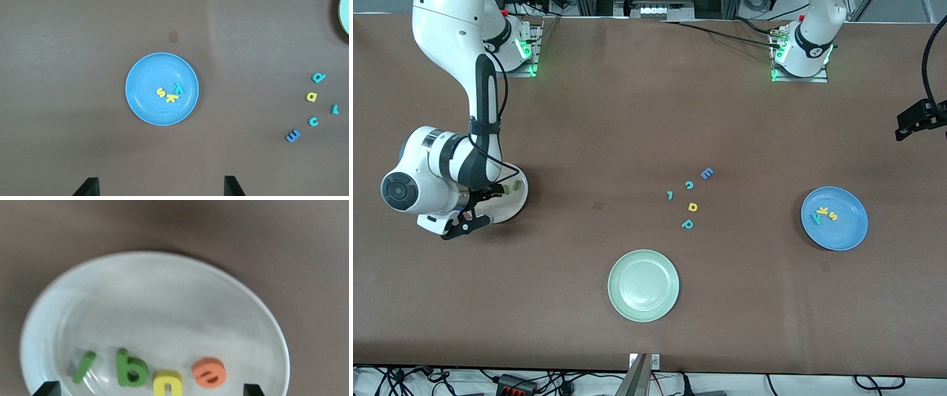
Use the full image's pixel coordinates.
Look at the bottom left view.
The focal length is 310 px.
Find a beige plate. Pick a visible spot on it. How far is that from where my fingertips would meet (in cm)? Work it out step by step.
Where the fingertips would meet: at (154, 390), depth ≈ 16.4 cm
Beige plate: at (157, 277), depth ≈ 22.0 cm
Forward = object depth − fingertip depth = 22.0 − 16.4 = 5.6 cm
Right of the fingertips ≈ -0.2 cm
Down from the fingertips ≈ -6.0 cm
Straight-line distance = √(forward² + right² + down²) = √(5.6² + (-0.2)² + (-6.0)²) = 8.2 cm
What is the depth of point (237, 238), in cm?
21.2
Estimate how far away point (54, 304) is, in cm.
22.0
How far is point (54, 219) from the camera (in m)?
0.215
